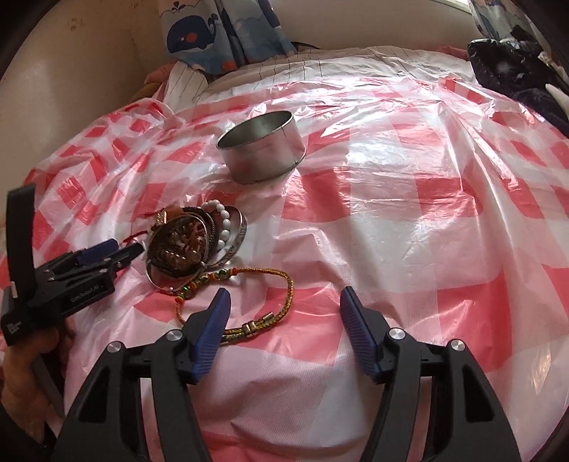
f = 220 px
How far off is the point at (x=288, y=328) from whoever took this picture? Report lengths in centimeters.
12.1 centimeters

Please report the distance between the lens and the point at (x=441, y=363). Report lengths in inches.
2.3 inches

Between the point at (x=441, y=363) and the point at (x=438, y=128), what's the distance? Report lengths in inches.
10.7 inches

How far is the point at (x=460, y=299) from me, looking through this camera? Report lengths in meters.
0.096 meters

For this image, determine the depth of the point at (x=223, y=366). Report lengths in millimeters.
105 millimeters

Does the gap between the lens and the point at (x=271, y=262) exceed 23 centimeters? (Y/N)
N

